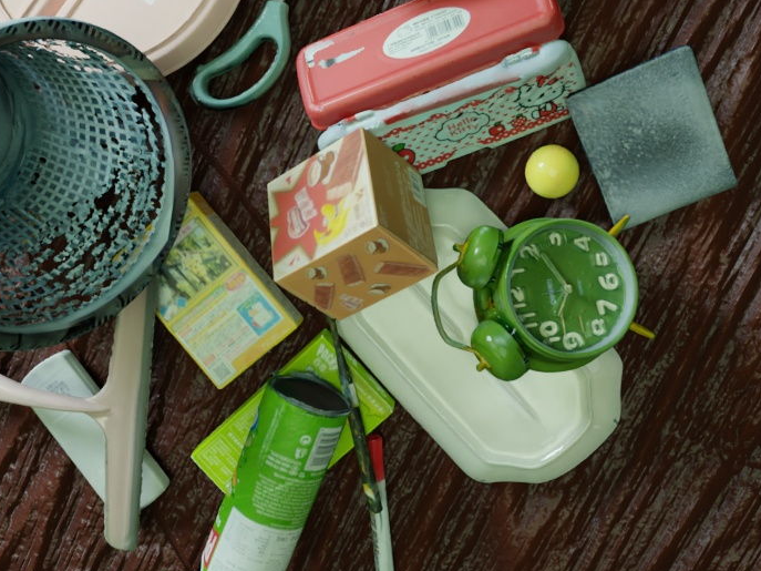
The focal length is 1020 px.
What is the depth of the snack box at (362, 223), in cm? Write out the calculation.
Edges: (272, 265), (425, 190)
Real span ≈ 12.5 cm
Apparent span = √((425 − 272)² + (265 − 190)²) = 170 px
Distance from the camera = focal length × real span / apparent span = 1020 × 12.5 / 170 = 75.0 cm
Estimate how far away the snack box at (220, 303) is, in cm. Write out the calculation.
Edges: (189, 195), (298, 325)
Real span ≈ 13.8 cm
Apparent span = √((298 − 189)² + (325 − 195)²) = 170 px
Distance from the camera = focal length × real span / apparent span = 1020 × 13.8 / 170 = 82.8 cm
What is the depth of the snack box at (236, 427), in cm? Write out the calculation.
Edges: (222, 492), (362, 363)
Real span ≈ 15.5 cm
Apparent span = √((362 − 222)² + (492 − 363)²) = 190 px
Distance from the camera = focal length × real span / apparent span = 1020 × 15.5 / 190 = 83.2 cm
